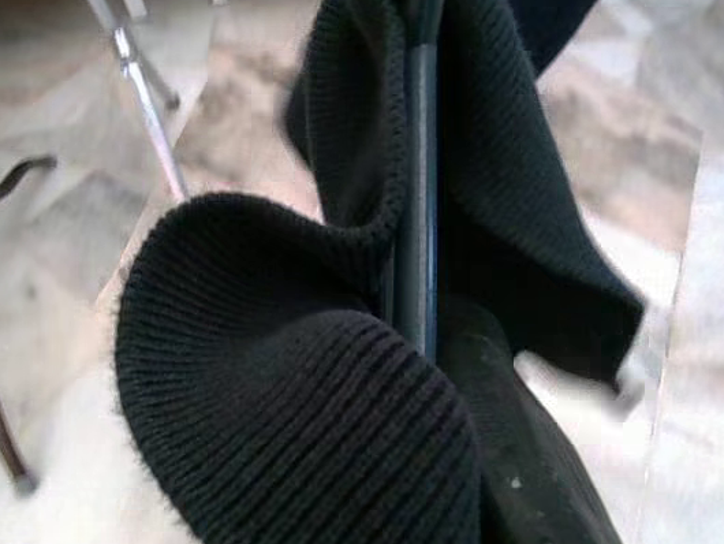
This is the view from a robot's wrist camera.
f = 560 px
the depth at pixel x=193, y=230?
63mm, roughly.
Need depth of pixel x=649, y=161 from the camera.
1016mm.
Distance, pixel x=514, y=293 to pixel x=62, y=245?
Best guess: 979mm.
Can you tell how far pixel x=686, y=148 is from the camera?
1033mm from the camera.
Compute the depth of pixel x=62, y=245 in camera coordinates.
It's 922mm away.
Could you estimate how far pixel x=22, y=170 is from the camera?
886mm, roughly.
Tell me the distance between pixel x=686, y=148 and pixel x=522, y=122.
It comes to 1111mm.
Estimate the camera's range to pixel x=514, y=293.
102mm, roughly.
